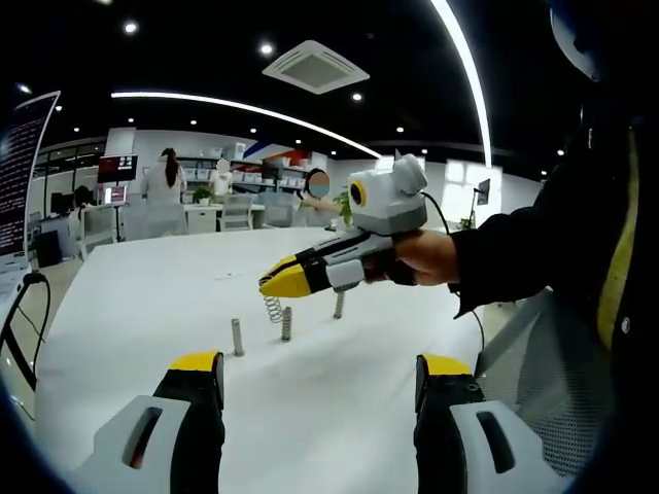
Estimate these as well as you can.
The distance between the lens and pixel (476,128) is 2.94 m.
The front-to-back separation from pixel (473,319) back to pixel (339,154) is 5.93 m.
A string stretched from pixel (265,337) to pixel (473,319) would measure 0.46 m.
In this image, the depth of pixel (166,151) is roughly 1.78 m.
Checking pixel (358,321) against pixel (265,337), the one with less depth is pixel (265,337).
